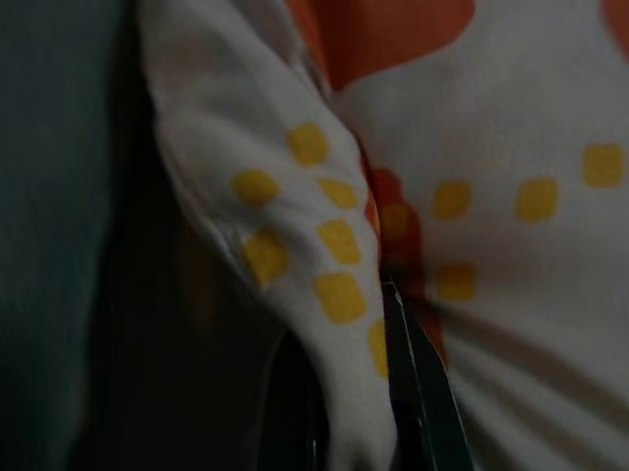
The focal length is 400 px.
camera-to-point at x=588, y=156 distance (inches) ... 3.3
depth at the point at x=394, y=101 (inches) ... 3.6
the point at x=481, y=365 distance to camera (inches) ... 3.3
Euclidean distance the point at x=519, y=81 to the point at x=588, y=156 (inches) ... 0.9
range the point at x=481, y=365 to the point at x=605, y=315 (inches) ... 1.0
